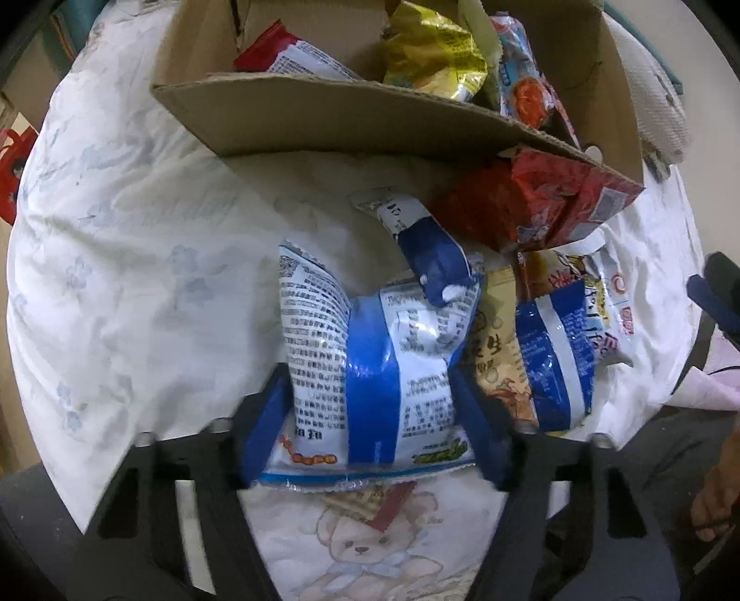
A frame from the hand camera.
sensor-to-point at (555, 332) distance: 0.13 meters
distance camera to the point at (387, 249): 0.15 meters
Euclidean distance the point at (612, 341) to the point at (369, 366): 0.17 meters
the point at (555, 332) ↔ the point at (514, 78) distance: 0.16 meters
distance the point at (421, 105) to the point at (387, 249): 0.08 meters
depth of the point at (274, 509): 0.11 meters
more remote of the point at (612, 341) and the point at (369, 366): The point at (612, 341)
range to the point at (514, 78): 0.12 meters
